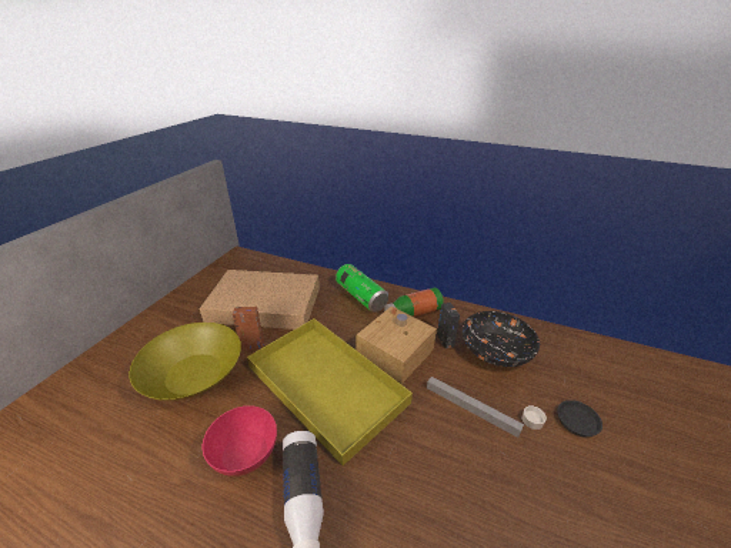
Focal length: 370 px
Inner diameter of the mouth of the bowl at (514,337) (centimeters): 12.9
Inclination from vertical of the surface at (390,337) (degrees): 90
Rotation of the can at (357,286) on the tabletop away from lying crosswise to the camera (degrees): 54
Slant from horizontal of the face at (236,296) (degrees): 0
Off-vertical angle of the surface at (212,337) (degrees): 45
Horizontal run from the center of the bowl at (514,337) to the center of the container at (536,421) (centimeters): 15.3
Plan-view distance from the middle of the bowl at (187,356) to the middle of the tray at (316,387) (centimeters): 23.0
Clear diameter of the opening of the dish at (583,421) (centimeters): 5.8
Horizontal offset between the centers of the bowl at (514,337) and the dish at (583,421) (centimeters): 17.3
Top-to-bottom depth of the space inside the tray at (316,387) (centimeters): 2.3
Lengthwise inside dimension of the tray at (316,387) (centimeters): 24.7
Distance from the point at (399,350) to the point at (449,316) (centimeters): 11.5
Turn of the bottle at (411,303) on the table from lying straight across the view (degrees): 23
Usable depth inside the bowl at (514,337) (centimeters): 3.2
